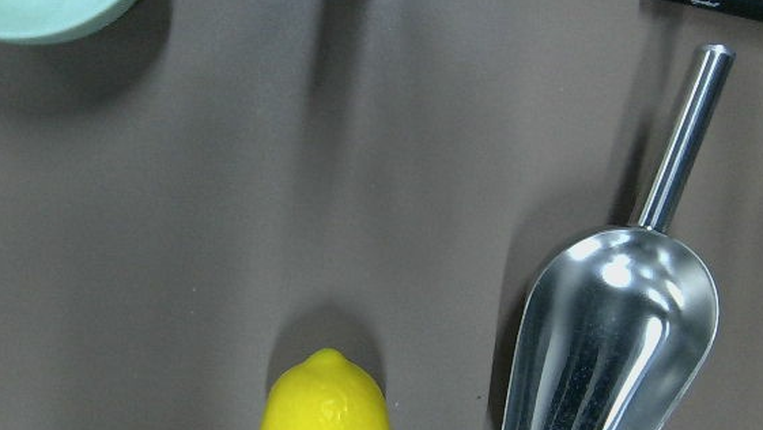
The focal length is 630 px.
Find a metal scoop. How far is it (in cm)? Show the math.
Pixel: (619, 323)
Endpoints: (587, 238), (718, 322)
Span in the image = sqrt((718 - 587)**2 + (322 - 238)**2) = 156 px
Physical span ~ 7.9 cm
Distance from the camera = focal length * physical span / span in the image = 630 * 7.9 / 156 = 31.9 cm
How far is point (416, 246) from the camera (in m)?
0.347
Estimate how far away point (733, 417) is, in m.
0.360
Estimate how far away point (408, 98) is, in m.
0.347
